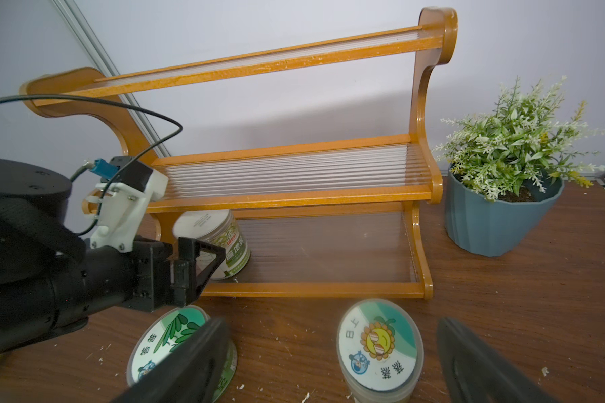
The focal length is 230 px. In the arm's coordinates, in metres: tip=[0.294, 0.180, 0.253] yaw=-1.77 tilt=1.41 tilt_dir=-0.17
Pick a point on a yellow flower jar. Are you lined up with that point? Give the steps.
Yellow flower jar: at (380, 345)
Going straight down, the gripper lands: below the image
Gap right in the image: about 0.032 m
Gap up in the image: about 0.058 m
Image right, in the arm's axes = (cos(yaw), sin(yaw)) = (cos(-1.77), sin(-1.77)) = (-0.198, -0.980)
Image up, in the arm's axes = (-sin(yaw), cos(yaw)) = (0.980, -0.198)
Move = gap right * image right + gap up * image up = 0.032 * (-0.198, -0.980) + 0.058 * (0.980, -0.198) = (0.051, -0.043) m
Target = tip + move = (0.294, 0.180) + (0.051, -0.043) = (0.345, 0.137) m
Distance to move = sqrt(0.051^2 + (-0.043)^2) = 0.067 m
Lined up (within 0.02 m)? 0.067 >= 0.02, so no
